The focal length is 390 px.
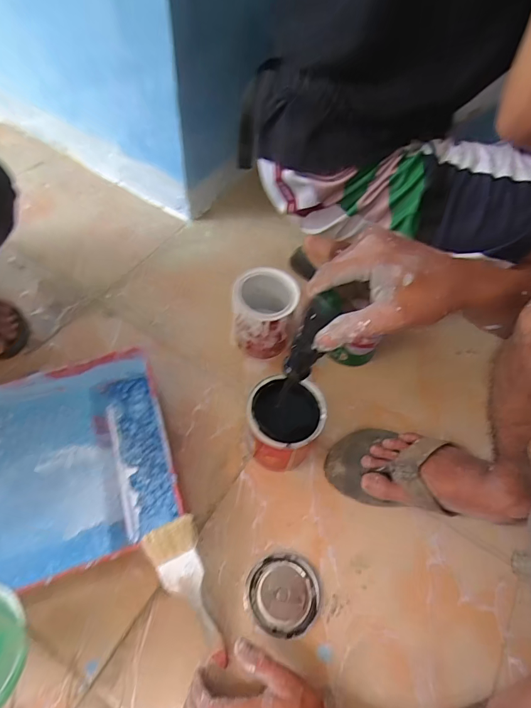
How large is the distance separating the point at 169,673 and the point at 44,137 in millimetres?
1147

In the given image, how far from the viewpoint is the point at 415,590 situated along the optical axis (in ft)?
1.72

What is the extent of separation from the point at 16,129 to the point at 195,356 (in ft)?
2.56

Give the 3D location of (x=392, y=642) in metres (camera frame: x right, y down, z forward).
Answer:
(0.157, 0.357, 0.488)

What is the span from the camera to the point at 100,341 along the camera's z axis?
697mm

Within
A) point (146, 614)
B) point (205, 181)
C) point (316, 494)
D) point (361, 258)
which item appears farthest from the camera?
point (205, 181)

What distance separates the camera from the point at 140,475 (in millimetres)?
570

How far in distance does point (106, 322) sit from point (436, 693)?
0.71 metres

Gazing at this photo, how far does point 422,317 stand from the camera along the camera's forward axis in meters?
0.31

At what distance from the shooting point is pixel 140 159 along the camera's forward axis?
838 mm

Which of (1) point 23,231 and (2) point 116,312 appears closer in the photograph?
(2) point 116,312

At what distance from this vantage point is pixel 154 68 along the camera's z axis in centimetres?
69.0

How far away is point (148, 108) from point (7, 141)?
1.479 ft

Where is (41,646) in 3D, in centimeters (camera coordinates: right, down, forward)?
(-26.5, 34.6, 46.8)

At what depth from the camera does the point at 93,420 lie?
0.60 metres

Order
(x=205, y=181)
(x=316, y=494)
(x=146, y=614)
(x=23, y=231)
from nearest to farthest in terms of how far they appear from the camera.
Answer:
(x=146, y=614)
(x=316, y=494)
(x=23, y=231)
(x=205, y=181)

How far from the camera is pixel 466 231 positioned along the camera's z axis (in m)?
0.49

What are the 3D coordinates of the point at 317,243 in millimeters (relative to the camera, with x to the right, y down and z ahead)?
(93, -199, 709)

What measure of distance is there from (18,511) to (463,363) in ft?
2.44

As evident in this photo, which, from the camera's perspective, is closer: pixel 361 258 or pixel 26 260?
pixel 361 258

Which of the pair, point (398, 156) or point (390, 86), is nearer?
point (390, 86)

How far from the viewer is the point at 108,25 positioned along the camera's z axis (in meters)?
0.67

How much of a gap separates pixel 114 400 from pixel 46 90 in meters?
0.72
